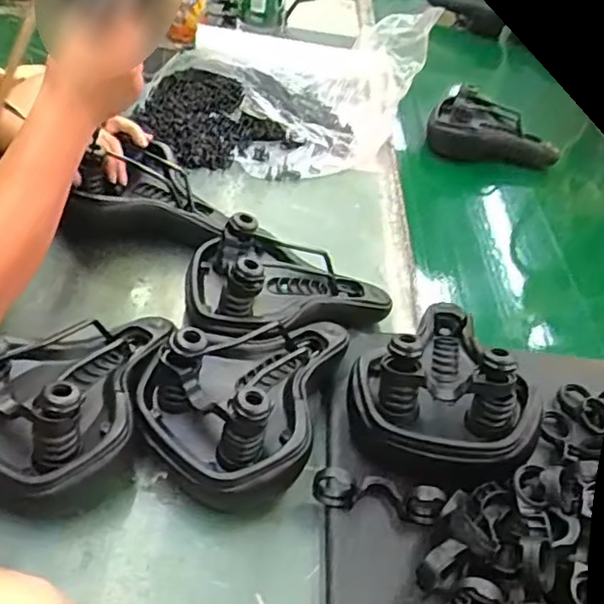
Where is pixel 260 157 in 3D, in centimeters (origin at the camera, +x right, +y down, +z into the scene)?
(-7.0, -24.6, 110.5)

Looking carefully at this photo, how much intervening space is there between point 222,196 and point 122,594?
0.64 m

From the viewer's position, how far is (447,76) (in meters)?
1.86

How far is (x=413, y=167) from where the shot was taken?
1312 mm

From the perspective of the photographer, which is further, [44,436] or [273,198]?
[273,198]

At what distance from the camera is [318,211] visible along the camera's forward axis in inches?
39.38

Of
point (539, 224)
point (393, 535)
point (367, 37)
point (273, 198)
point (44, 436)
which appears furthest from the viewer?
point (539, 224)

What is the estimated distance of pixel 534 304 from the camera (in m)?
1.64

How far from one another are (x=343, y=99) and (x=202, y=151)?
352mm

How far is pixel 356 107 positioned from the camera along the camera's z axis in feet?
4.34

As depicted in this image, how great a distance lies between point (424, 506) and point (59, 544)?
1.085 ft

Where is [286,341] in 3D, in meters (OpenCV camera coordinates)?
(-0.017, 0.043, 0.696)

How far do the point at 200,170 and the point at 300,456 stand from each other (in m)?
0.60

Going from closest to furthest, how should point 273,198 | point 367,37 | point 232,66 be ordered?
point 273,198, point 232,66, point 367,37

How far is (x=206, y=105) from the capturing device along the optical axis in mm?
1175

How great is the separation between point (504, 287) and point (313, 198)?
329mm

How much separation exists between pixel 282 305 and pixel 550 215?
972 millimetres

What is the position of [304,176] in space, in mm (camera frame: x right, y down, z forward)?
(4, -210, 1084)

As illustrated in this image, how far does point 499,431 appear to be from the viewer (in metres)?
0.63

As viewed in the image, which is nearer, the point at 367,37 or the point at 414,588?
the point at 414,588

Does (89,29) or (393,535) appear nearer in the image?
(393,535)

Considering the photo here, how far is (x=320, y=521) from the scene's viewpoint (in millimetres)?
616

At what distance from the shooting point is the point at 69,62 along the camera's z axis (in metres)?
0.75
